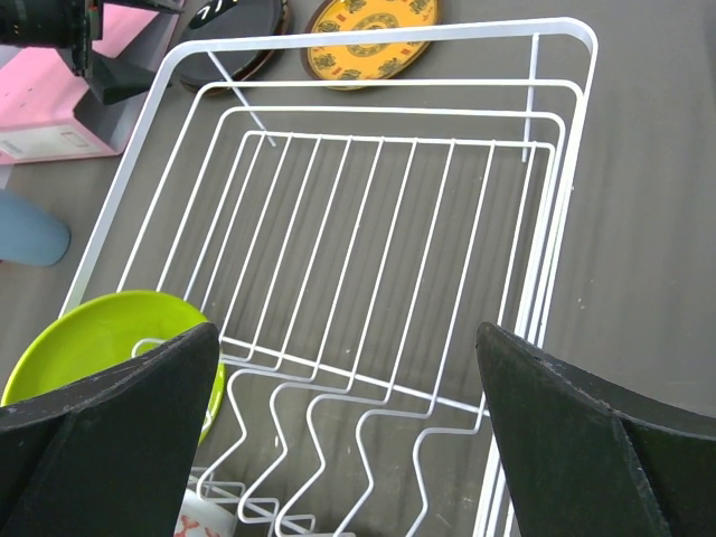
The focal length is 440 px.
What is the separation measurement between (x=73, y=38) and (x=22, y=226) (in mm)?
206

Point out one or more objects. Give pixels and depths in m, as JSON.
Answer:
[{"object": "pale blue cup", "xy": [27, 229], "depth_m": 0.482}]

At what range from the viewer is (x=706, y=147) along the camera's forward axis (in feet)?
0.96

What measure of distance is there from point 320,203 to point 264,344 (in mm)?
136

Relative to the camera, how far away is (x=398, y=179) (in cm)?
37.8

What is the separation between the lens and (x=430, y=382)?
1.023 ft

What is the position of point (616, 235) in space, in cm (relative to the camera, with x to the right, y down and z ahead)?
(17.6, -2.5, 29.5)

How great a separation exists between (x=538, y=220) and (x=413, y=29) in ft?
0.52

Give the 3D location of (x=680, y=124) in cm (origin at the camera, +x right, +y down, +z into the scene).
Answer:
(22.6, -10.3, 30.3)

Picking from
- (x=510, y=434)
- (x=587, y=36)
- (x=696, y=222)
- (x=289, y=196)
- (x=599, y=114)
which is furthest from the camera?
(x=289, y=196)

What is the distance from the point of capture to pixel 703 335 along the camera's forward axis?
258mm

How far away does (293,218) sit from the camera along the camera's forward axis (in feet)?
1.33

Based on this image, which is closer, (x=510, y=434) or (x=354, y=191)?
(x=510, y=434)

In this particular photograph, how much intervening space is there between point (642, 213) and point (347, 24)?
348mm

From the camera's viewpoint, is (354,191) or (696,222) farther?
(354,191)

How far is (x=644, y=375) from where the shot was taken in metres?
0.26

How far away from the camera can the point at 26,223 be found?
48.0cm

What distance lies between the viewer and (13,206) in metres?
0.47
